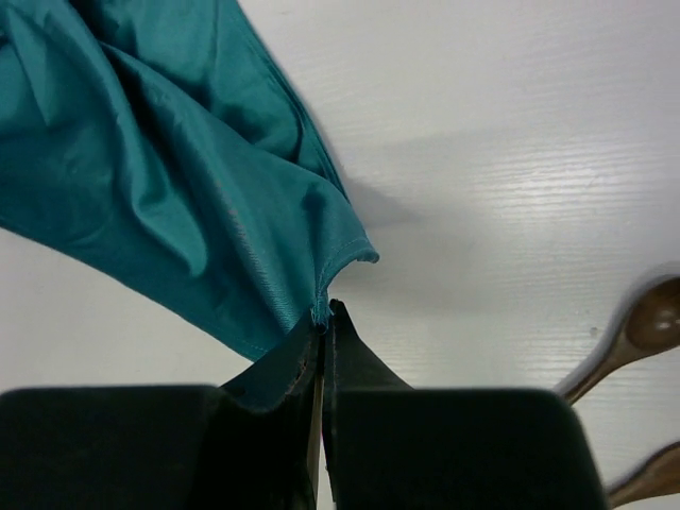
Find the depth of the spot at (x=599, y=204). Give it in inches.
9 inches or so.
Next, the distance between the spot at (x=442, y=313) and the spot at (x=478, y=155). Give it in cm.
Roughly 10 centimeters in a straight line.
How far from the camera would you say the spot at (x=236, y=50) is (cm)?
About 27 centimeters.
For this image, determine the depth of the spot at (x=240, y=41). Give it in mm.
Somewhere near 265 millimeters.
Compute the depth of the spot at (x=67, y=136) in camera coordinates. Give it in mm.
The camera is 294 millimeters from the spot at (x=67, y=136).
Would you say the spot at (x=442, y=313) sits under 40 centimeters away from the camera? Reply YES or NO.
YES
